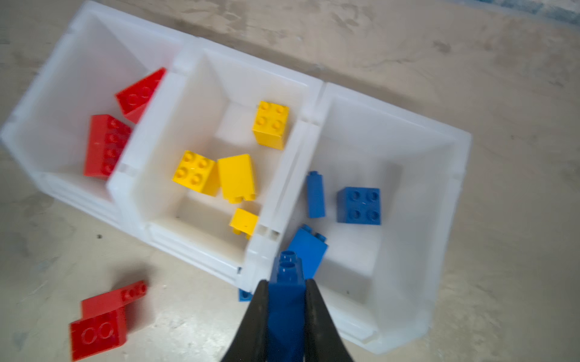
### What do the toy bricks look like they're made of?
They look like they're made of hard plastic.

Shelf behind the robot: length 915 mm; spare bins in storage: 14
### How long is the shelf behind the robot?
915 mm

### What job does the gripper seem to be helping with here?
It seems to be sorting toy bricks into bins by colour.

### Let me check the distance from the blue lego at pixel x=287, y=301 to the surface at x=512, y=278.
approximately 269 mm

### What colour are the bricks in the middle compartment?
The bricks in the middle compartment are yellow.

